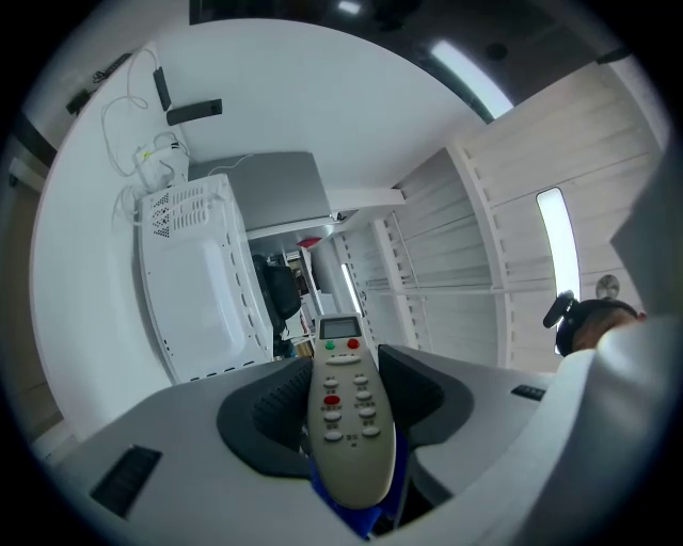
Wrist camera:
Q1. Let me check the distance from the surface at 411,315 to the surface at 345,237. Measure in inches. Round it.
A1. 90

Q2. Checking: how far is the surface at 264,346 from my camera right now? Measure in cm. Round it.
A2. 29

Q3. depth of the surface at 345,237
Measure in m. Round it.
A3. 3.81

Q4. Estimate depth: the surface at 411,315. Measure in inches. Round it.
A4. 100

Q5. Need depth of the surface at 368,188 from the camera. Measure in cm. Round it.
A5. 171

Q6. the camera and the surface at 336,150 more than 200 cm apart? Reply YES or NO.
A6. NO

